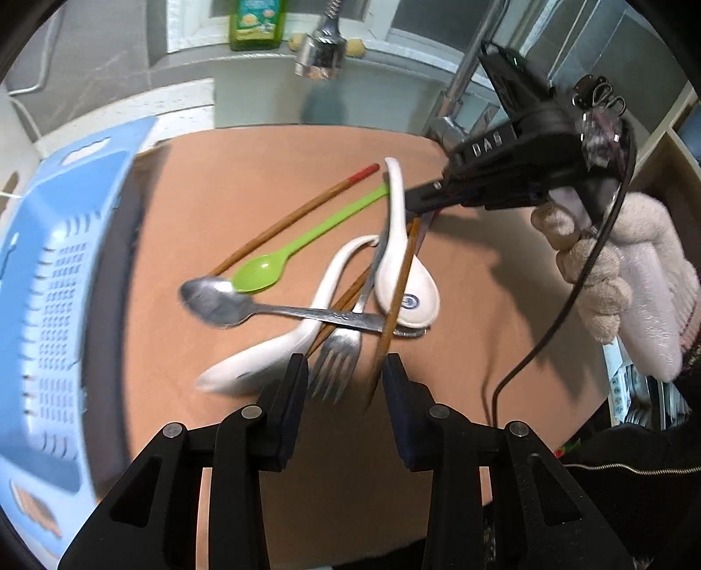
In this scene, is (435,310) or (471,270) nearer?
(435,310)

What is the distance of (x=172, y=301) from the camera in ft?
0.540

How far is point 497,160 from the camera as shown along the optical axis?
0.121 meters

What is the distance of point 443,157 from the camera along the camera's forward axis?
309mm

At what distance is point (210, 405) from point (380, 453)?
0.112 meters

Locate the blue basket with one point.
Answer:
[57,281]

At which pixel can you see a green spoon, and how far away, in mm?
(259,272), 181 mm

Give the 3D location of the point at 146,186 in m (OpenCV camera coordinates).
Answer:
(-0.205, -0.108, 0.204)

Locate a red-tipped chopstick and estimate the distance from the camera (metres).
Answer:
(298, 215), 0.211 metres

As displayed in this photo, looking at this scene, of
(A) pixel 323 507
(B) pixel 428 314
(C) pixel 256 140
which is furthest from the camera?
(C) pixel 256 140

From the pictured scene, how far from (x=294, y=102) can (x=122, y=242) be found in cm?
27.8

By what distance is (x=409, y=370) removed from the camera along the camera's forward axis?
0.177m

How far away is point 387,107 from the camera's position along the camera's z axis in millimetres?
328

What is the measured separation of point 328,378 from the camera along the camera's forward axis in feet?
0.539

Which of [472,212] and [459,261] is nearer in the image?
[459,261]

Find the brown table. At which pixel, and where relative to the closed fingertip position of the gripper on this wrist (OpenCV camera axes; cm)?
[460, 307], offset (9.4, -2.1, 7.8)

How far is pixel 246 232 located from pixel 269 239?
21mm

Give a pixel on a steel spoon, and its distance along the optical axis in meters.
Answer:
[219, 303], 0.166 meters

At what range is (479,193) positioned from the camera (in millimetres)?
186

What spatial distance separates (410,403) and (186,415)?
0.140m

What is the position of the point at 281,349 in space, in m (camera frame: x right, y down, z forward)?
(-0.040, 0.036, 0.159)

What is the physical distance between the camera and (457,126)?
28.9cm

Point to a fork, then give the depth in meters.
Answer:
[338,360], 0.170 meters
